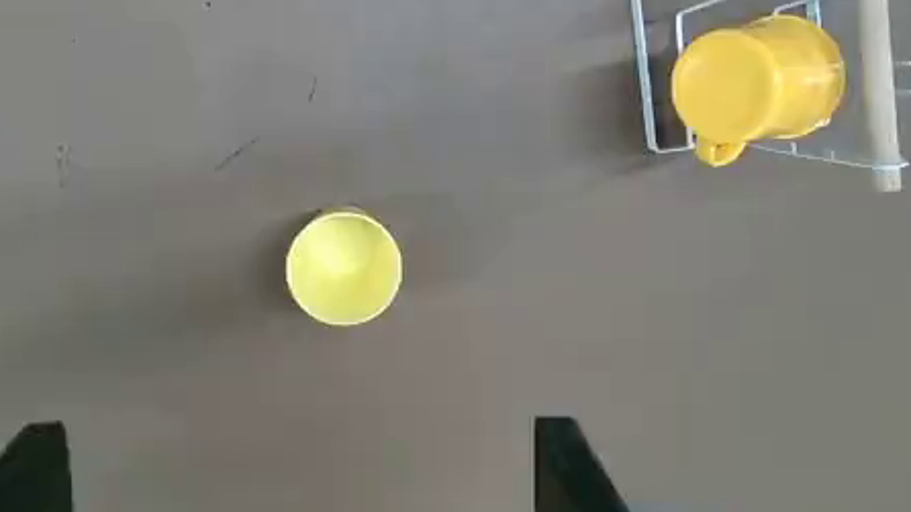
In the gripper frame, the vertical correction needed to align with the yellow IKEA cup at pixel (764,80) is 6 cm up.
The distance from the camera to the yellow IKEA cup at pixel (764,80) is 43 cm.
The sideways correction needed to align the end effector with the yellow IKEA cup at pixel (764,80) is 23 cm to the right.
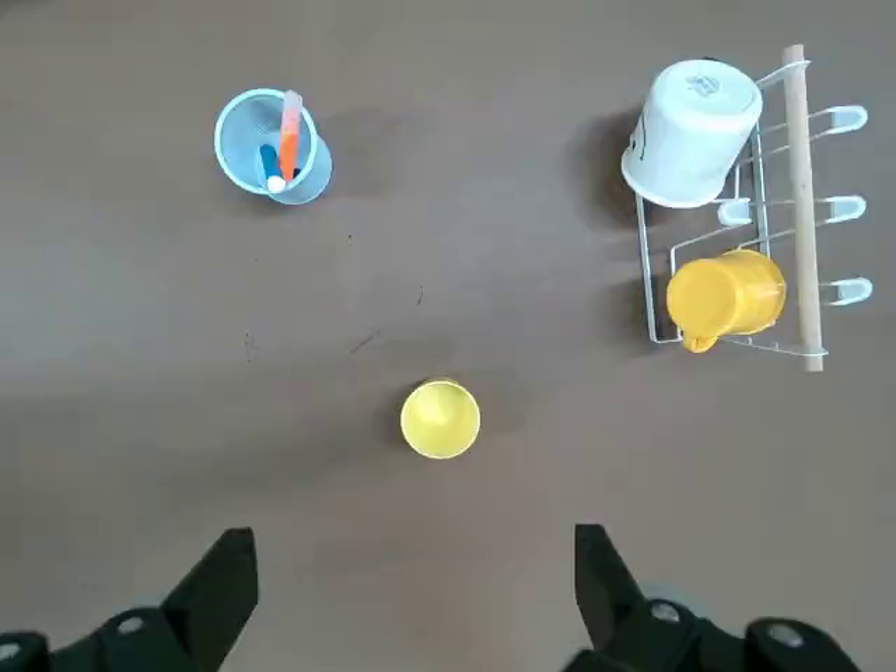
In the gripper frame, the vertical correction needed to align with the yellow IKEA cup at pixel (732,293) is 6 cm up.
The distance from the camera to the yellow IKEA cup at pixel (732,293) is 42 cm.
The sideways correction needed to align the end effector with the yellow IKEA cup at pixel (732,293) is 23 cm to the right.
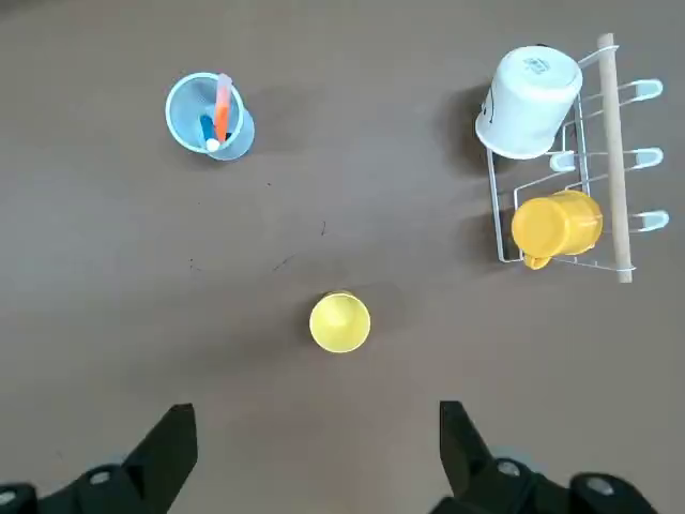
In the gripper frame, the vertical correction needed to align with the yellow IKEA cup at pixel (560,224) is 6 cm up.
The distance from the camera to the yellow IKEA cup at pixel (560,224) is 43 cm.
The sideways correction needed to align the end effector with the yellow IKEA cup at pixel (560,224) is 23 cm to the right.
